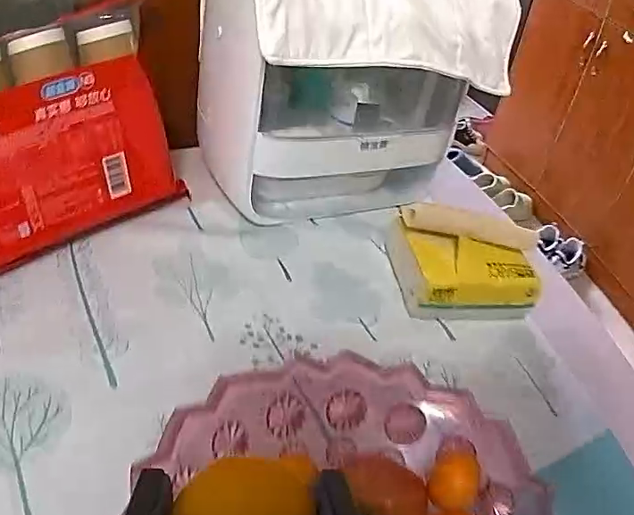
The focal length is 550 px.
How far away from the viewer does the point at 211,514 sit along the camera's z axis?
3.69 inches

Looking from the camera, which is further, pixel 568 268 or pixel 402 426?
pixel 568 268

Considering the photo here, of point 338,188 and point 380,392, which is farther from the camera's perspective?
point 338,188

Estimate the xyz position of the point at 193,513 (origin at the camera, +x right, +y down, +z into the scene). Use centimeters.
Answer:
(-2.3, 4.9, 9.5)

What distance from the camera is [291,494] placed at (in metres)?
0.101

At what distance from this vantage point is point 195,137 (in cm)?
65.7

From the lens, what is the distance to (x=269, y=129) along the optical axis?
1.565 feet

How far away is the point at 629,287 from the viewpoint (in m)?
1.788

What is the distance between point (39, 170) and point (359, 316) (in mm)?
315

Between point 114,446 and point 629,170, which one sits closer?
point 114,446

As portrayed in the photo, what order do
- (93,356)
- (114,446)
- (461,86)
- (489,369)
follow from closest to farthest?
(114,446) < (93,356) < (489,369) < (461,86)

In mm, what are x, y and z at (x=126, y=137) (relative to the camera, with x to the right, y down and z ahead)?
(-174, -117, 486)

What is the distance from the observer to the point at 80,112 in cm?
44.5

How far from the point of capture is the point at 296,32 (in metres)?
0.404

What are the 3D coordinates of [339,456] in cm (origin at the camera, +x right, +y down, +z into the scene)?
(1.8, 13.6, 36.2)

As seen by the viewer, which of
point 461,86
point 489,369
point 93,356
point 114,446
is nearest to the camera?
point 114,446

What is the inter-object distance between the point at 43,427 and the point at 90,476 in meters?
0.056

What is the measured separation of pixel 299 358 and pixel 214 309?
137 millimetres

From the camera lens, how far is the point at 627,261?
5.867 feet

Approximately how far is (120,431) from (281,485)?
12.00 inches

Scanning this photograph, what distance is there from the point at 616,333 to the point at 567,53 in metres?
1.037

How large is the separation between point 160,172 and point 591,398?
1.575 feet

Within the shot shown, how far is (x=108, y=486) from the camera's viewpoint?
0.329 m
